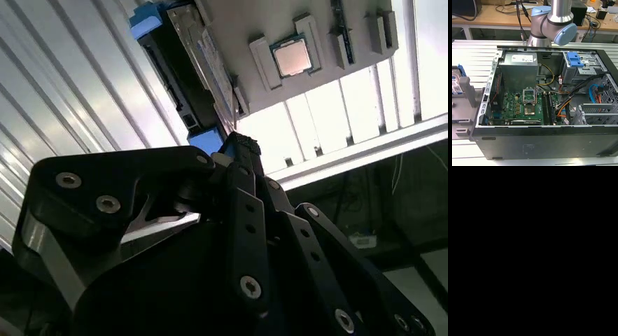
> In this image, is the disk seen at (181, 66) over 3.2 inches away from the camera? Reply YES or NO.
YES
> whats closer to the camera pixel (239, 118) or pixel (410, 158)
pixel (239, 118)
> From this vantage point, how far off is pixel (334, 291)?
2.9 inches
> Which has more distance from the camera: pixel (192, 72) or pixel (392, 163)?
pixel (392, 163)
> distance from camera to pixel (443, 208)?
55.5 inches
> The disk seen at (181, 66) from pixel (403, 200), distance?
61.8 inches
